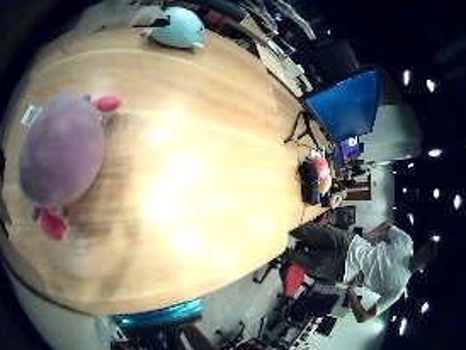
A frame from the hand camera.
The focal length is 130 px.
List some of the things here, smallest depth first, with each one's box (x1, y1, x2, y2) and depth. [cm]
black bag: [298, 161, 320, 206], 49.6 cm
red and white plush toy: [311, 156, 332, 195], 55.3 cm
red chair: [253, 260, 306, 297], 93.1 cm

